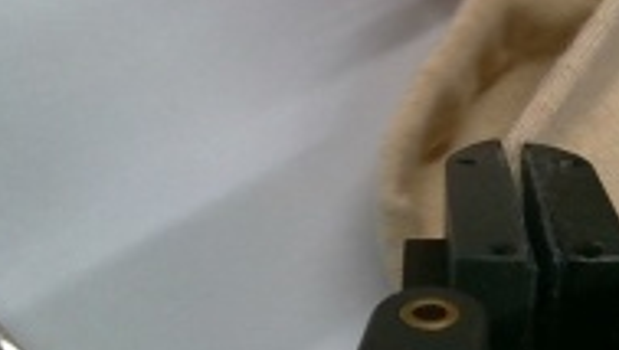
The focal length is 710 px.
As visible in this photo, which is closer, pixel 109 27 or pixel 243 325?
pixel 243 325

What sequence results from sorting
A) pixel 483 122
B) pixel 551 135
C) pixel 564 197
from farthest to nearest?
pixel 483 122
pixel 551 135
pixel 564 197

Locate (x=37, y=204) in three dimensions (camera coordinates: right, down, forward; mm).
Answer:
(-45, 5, 132)

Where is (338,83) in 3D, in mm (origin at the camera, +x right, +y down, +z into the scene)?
(7, -21, 161)

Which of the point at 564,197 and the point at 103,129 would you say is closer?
the point at 564,197

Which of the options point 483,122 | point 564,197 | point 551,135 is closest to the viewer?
point 564,197

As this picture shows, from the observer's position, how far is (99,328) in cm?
12.4

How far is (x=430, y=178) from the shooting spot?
0.458 feet

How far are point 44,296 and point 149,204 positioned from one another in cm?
2.3

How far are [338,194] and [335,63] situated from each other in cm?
3.4

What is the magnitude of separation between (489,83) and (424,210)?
36mm

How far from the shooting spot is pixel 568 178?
0.089m

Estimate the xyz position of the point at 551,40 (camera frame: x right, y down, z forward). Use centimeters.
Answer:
(5.5, -3.1, 15.5)

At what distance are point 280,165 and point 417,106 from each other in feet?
0.103

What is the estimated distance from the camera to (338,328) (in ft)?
0.435

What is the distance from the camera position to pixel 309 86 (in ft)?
0.522

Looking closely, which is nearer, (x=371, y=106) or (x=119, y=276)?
(x=119, y=276)

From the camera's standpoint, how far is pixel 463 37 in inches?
5.46

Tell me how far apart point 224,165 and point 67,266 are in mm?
34

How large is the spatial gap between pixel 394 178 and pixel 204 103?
0.141ft

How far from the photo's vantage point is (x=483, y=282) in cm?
7.4

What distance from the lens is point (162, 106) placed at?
0.148 meters

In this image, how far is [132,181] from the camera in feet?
0.454
